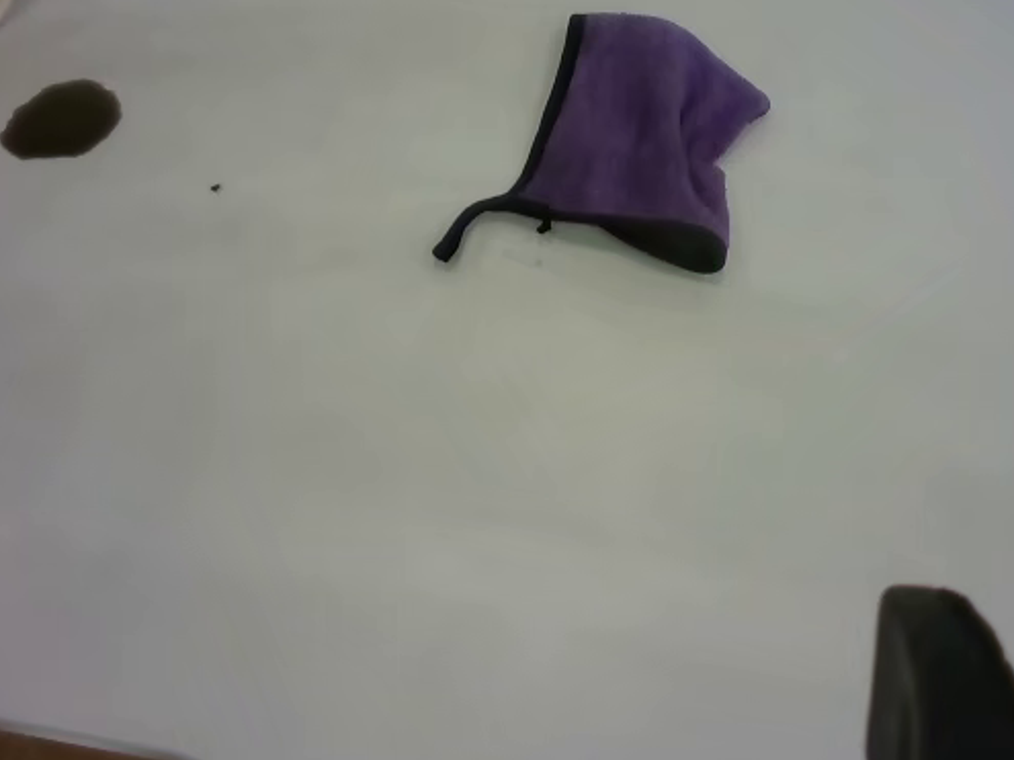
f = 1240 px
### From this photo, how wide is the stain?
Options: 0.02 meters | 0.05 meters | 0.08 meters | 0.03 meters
0.05 meters

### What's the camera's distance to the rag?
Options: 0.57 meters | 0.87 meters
0.57 meters

